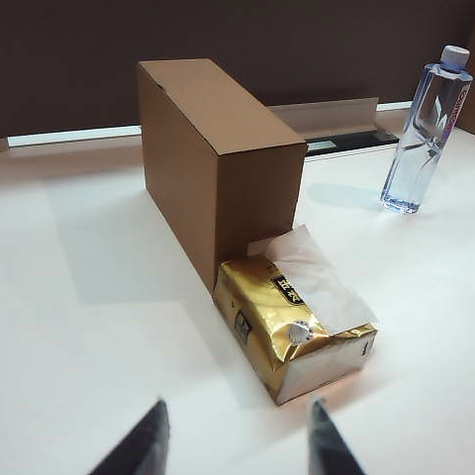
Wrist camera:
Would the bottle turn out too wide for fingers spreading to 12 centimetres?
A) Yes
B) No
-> B
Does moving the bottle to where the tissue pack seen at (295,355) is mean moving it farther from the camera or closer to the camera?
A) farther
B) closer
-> B
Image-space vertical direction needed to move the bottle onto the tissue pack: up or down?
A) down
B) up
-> A
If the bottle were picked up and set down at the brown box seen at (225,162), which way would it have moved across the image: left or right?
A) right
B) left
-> B
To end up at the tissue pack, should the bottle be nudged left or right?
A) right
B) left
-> B
